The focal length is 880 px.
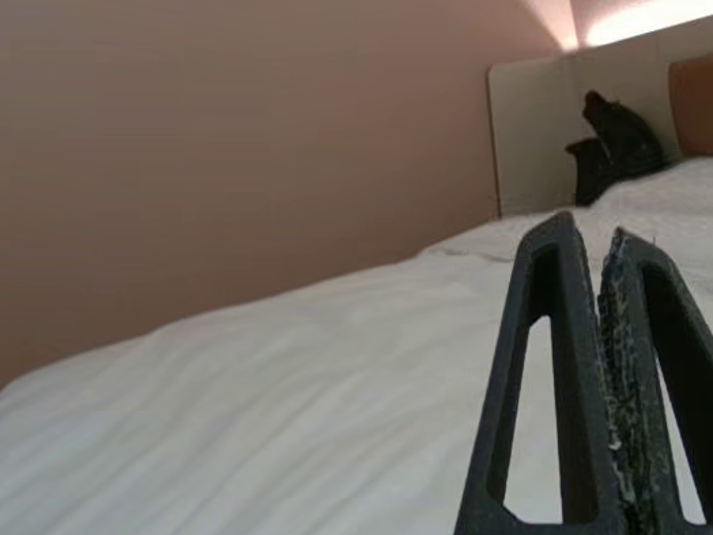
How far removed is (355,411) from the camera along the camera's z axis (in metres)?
1.191

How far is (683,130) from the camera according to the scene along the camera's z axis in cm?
261.0

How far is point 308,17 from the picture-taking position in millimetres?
2937

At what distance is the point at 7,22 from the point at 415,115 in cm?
123.4

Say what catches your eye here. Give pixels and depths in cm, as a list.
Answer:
- duvet [340, 455]: 104.2 cm

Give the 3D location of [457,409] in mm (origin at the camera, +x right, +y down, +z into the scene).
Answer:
(128, 178, 1105)

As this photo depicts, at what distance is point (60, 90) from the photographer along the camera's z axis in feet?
8.924

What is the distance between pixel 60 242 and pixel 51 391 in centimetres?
104.2

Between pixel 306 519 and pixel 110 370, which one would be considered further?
pixel 110 370

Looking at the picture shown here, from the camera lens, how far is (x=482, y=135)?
10.506 feet

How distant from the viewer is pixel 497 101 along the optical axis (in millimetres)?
3148

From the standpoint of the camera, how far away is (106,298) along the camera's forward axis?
282.8 centimetres

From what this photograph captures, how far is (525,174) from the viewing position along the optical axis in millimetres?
3199

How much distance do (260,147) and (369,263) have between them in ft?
1.733

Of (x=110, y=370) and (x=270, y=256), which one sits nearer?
(x=110, y=370)

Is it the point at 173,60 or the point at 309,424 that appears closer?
the point at 309,424

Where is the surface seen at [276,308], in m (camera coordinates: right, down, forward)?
(-0.174, 0.095, 2.105)

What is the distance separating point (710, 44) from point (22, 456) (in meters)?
2.042
